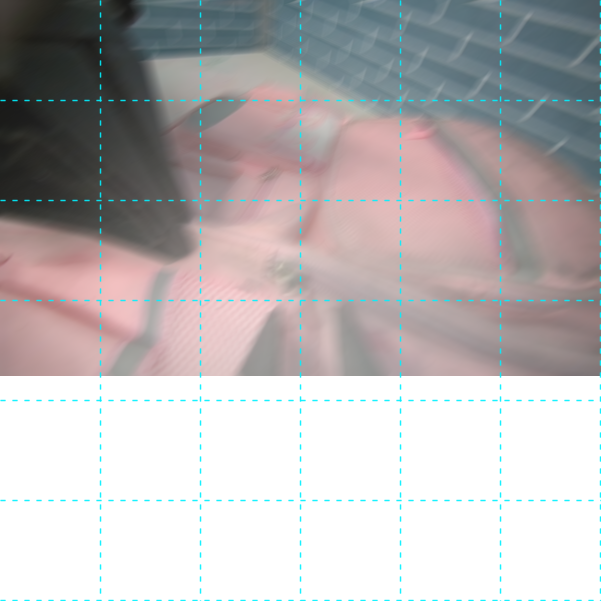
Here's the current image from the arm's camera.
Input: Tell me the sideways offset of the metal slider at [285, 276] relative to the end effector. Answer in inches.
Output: 0.3 to the left
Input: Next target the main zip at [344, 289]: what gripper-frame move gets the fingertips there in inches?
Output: 0.7 to the right, 0.7 up, 0.0 back
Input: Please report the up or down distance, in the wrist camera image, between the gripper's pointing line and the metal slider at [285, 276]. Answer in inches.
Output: 0.8 up
